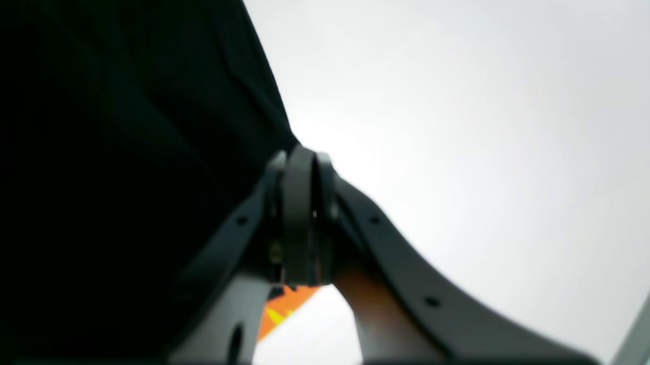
(1) Tell me the distance from the viewpoint to the T-shirt located at (85, 157).
Solution: about 15.5 centimeters
(2) Where along the depth axis is pixel (154, 11), counting from the camera?
Solution: about 16.6 centimeters
(3) what depth is pixel (310, 73) at
Solution: about 20.9 centimeters
(4) In three-dimensional space, how far apart are pixel (355, 34) and the T-shirt located at (85, 157)?
Solution: about 17.8 centimeters
(5) What's the depth to pixel (384, 329)?
Solution: about 6.8 centimeters
(6) I'd like the distance from the camera to pixel (152, 17).
Solution: about 16.6 centimeters
(7) Camera distance of pixel (54, 6)?
Solution: about 14.6 centimeters
